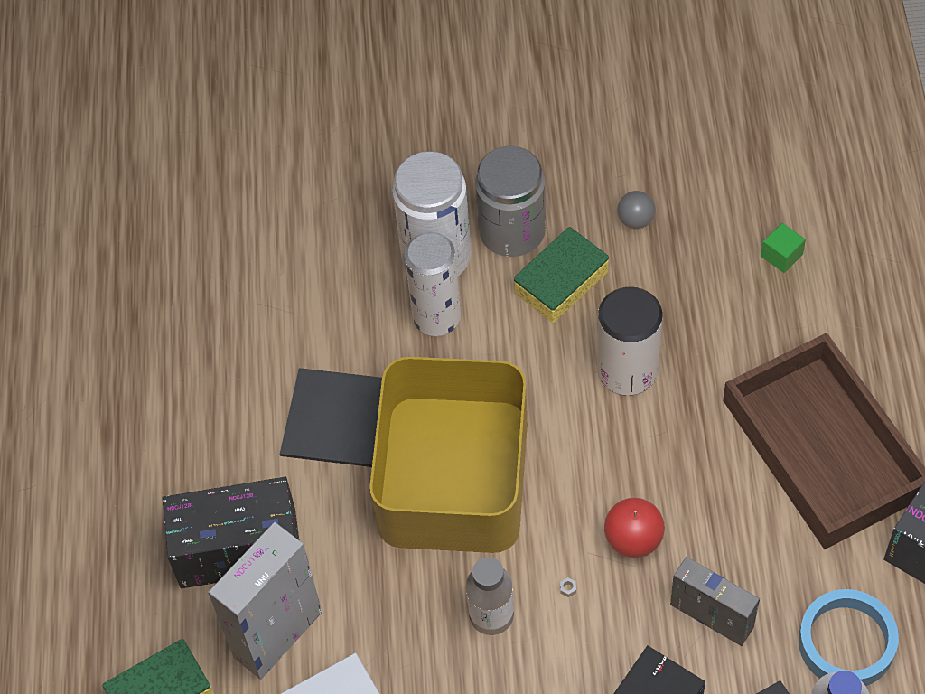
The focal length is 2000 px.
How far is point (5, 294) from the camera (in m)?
2.246
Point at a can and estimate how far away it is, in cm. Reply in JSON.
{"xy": [629, 341], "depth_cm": 204.1}
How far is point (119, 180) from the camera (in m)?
2.317
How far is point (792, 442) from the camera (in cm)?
210.4
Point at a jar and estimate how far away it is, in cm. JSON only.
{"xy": [432, 202], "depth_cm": 209.6}
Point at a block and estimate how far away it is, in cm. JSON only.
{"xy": [782, 248], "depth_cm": 219.0}
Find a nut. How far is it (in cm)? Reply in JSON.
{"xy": [568, 592], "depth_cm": 202.4}
